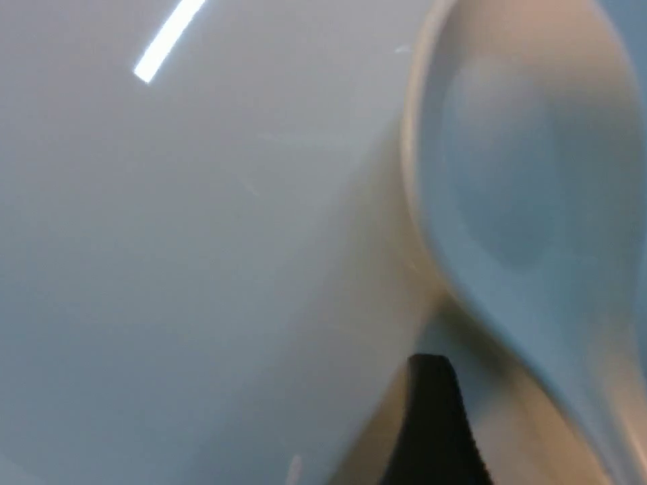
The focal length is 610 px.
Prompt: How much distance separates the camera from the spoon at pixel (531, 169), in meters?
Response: 0.119 meters

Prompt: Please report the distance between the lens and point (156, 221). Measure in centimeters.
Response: 10.5 centimeters

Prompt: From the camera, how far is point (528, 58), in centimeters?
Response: 11.6 centimeters

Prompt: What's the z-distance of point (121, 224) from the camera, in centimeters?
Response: 10.4 centimeters

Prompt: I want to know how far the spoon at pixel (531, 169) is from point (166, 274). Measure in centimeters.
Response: 7.2 centimeters

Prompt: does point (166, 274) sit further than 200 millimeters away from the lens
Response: no

